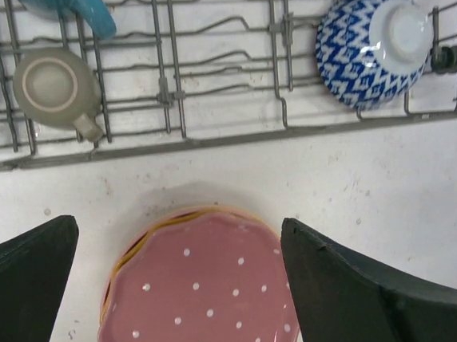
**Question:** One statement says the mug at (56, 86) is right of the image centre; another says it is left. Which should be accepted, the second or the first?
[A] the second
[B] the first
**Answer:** A

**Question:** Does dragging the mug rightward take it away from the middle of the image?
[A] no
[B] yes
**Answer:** A

